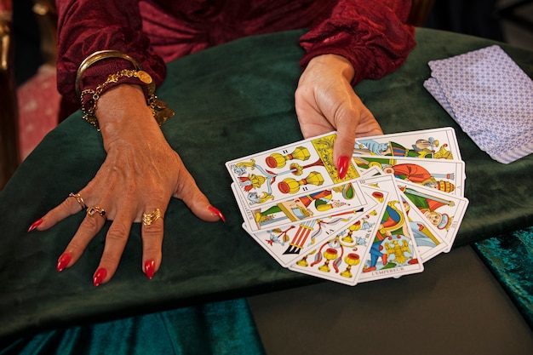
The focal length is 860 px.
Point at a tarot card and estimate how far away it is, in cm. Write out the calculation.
Pixel: (307, 232)
Edge pixels: (265, 249), (382, 198)
Span in the image = sqrt((382 - 265)^2 + (249 - 198)^2) = 128 px
Actual span ≈ 10.8 cm
Distance from the camera = focal length * actual span / span in the image = 860 * 10.8 / 128 = 72.6 cm
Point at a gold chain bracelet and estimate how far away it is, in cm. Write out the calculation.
Pixel: (112, 78)
Edge pixels: (77, 73), (173, 111)
Span in the image = sqrt((173 - 77)^2 + (111 - 73)^2) = 103 px
Actual span ≈ 9.8 cm
Distance from the camera = focal length * actual span / span in the image = 860 * 9.8 / 103 = 81.8 cm
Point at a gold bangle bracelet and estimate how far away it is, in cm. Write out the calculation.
Pixel: (98, 58)
Edge pixels: (76, 73), (130, 55)
Span in the image = sqrt((130 - 76)^2 + (73 - 55)^2) = 57 px
Actual span ≈ 5.4 cm
Distance from the camera = focal length * actual span / span in the image = 860 * 5.4 / 57 = 81.5 cm
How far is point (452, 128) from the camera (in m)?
0.807
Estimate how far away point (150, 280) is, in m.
0.695
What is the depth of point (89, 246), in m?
0.720
